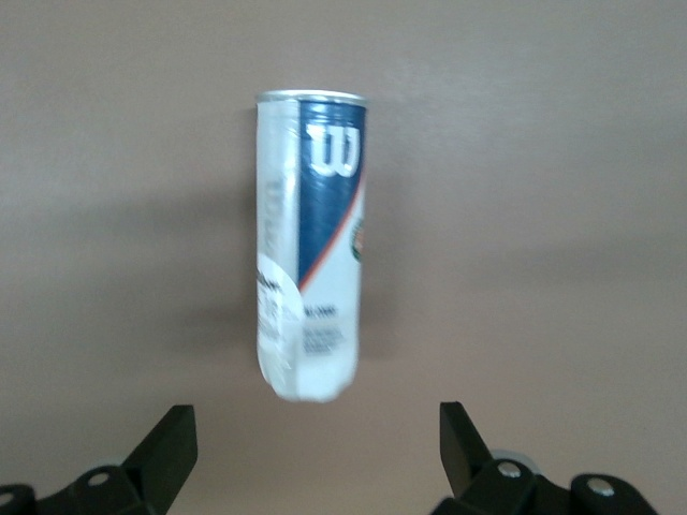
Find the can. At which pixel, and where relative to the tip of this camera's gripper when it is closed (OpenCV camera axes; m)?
(311,269), offset (-0.011, -0.053, 0.100)

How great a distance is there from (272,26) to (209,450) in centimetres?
35.5

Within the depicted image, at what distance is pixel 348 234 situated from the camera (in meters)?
0.268

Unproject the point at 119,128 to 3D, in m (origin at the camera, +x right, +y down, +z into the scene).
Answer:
(-0.167, -0.097, 0.305)

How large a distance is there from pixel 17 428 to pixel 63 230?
0.193m

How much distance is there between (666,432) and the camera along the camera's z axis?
37.3 cm

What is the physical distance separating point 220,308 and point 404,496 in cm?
24.6

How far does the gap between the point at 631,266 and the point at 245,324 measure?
31.9 cm

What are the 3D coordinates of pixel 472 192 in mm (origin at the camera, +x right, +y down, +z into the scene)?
(97, -51, 318)

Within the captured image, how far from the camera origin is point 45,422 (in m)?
0.366

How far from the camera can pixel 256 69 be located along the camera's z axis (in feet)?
0.968

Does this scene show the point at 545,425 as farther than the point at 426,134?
Yes

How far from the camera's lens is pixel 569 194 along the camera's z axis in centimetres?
31.9

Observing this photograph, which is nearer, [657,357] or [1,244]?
[1,244]

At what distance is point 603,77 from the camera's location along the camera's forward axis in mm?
298

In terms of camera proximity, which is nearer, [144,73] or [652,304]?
[144,73]

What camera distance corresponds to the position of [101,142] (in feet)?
1.008

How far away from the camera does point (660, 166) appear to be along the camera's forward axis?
31.4 centimetres
